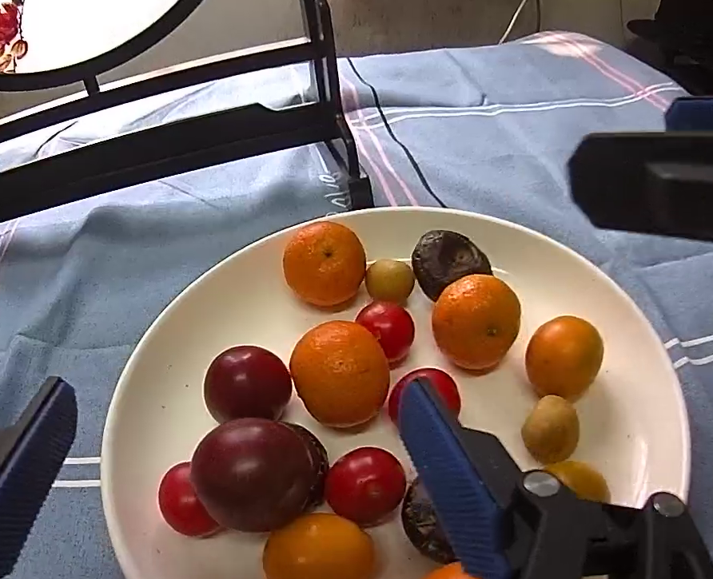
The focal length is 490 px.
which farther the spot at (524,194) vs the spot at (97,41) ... the spot at (524,194)
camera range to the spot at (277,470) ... 15 centimeters
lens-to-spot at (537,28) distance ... 99 centimeters
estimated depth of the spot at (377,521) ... 17 centimeters
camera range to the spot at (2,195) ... 31 centimeters
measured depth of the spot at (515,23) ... 98 centimeters
